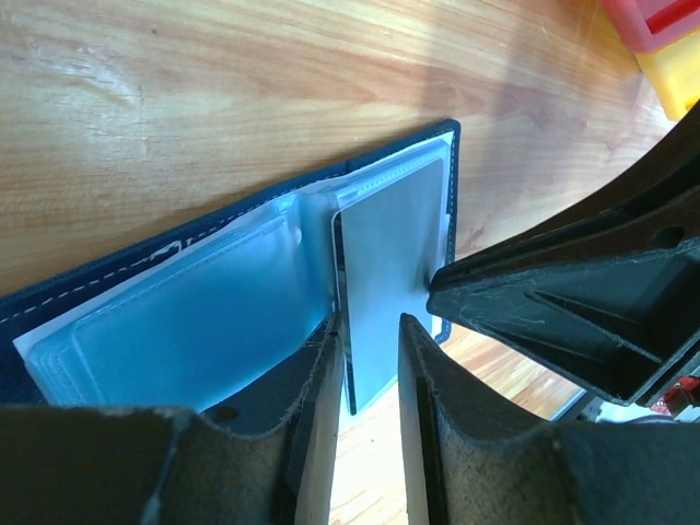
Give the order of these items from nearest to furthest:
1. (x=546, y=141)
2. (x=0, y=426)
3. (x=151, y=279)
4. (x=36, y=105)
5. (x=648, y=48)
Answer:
1. (x=0, y=426)
2. (x=36, y=105)
3. (x=151, y=279)
4. (x=648, y=48)
5. (x=546, y=141)

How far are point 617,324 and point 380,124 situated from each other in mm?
106

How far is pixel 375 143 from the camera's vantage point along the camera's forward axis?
15.2cm

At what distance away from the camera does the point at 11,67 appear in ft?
0.277

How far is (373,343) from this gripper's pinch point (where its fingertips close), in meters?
0.021

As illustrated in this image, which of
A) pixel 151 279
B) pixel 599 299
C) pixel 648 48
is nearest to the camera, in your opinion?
pixel 151 279

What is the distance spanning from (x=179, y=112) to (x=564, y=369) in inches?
5.91

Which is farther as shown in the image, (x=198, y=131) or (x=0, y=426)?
(x=198, y=131)

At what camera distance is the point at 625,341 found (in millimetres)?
154

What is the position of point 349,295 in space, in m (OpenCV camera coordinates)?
(0.000, 0.011, 0.149)

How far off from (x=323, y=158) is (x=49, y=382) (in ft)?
0.285

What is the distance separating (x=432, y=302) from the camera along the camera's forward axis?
17.5 cm

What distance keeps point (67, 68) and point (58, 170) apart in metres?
0.019

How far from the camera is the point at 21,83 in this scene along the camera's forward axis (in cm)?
8.6

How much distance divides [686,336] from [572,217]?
52mm

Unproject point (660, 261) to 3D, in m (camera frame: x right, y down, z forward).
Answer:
(0.098, 0.000, 0.143)

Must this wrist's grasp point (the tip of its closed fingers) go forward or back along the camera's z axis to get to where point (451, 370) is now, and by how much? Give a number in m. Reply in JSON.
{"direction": "back", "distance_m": 0.052}

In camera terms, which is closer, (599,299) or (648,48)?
(599,299)

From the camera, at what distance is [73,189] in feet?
0.319

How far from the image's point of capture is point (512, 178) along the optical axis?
0.224m

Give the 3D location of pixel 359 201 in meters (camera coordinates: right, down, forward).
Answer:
(0.003, -0.018, 0.140)

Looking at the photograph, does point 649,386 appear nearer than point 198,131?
No

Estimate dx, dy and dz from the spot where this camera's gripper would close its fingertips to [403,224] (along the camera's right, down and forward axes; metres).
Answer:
(0.012, -0.032, 0.012)

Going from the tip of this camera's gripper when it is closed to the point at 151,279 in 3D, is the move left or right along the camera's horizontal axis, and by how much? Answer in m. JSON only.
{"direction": "left", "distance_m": 0.051}

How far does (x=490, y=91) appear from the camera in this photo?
0.611 ft

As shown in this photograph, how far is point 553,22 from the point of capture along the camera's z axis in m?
0.202

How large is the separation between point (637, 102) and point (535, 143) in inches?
5.57
